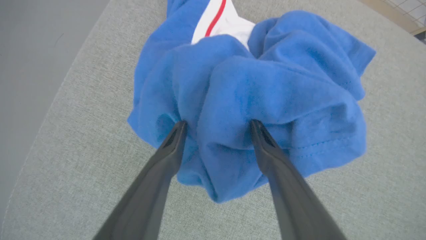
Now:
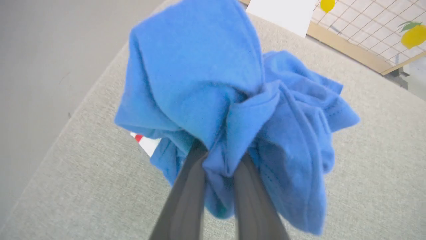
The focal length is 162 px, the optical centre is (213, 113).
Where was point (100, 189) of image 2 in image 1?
[101, 156]
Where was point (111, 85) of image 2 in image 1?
[102, 42]
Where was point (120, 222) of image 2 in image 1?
[124, 187]
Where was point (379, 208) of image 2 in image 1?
[392, 179]
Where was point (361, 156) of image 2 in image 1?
[381, 124]
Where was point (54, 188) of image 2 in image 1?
[54, 154]
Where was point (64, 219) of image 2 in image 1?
[68, 184]
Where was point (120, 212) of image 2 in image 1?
[123, 178]
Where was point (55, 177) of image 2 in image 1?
[54, 144]
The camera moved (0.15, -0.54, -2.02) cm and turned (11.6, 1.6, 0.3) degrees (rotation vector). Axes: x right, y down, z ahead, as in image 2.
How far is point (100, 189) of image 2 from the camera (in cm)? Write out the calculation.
In image 1: (101, 156)
Lens distortion: small
Without the rotation = (101, 156) rotated by (-11.6, -1.6, -0.3) degrees = (85, 196)
Shift in x = 85 - 100 = -15 px
Pixels from centre = 85 - 213 = -128 px
Depth = (focal length * move right - pixels from centre * move ahead) / shift = (162 * 0.15 - (-128) * (-2.02)) / (-15) = (24.3 - 258.56) / (-15) = -234.26 / (-15) = 15.6 cm
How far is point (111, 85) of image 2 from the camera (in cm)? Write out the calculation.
In image 1: (102, 42)
Lens distortion: small
Without the rotation = (102, 42) rotated by (-11.6, -1.6, -0.3) degrees = (102, 78)
Shift in x = 102 - 111 = -9 px, too small to triangulate
Depth: about 20.8 cm
